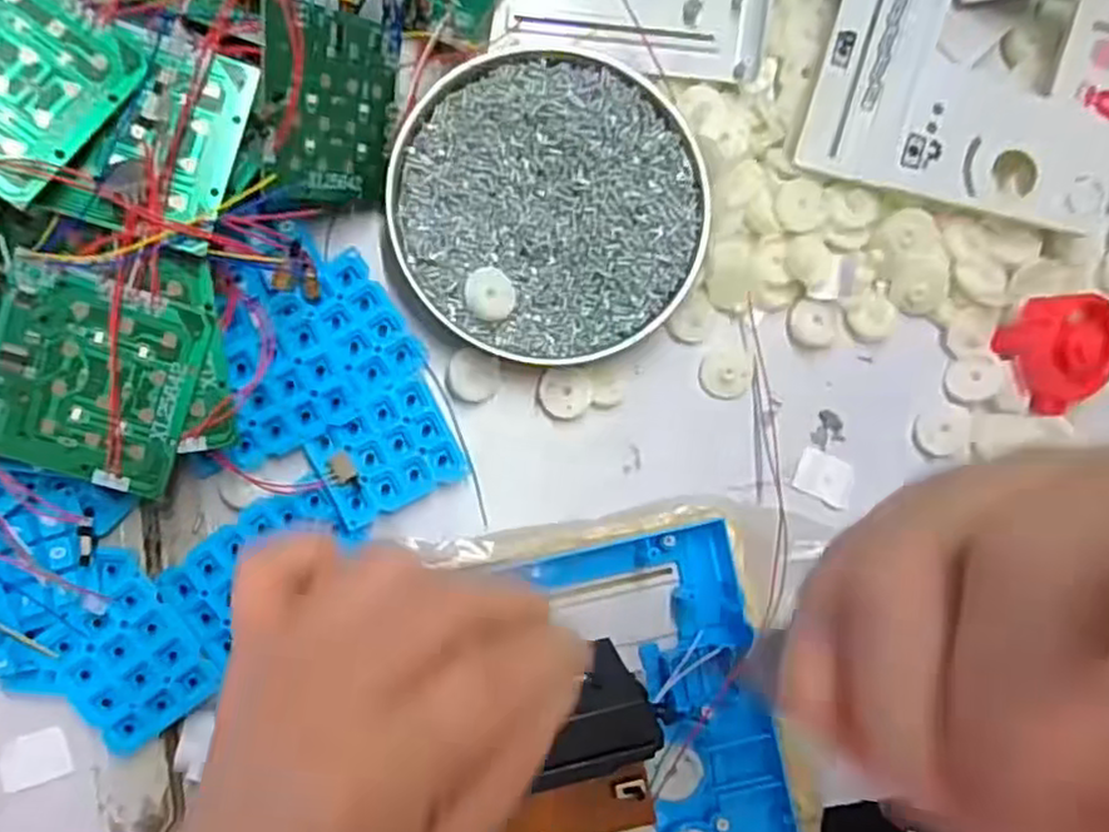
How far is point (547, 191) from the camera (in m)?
0.34
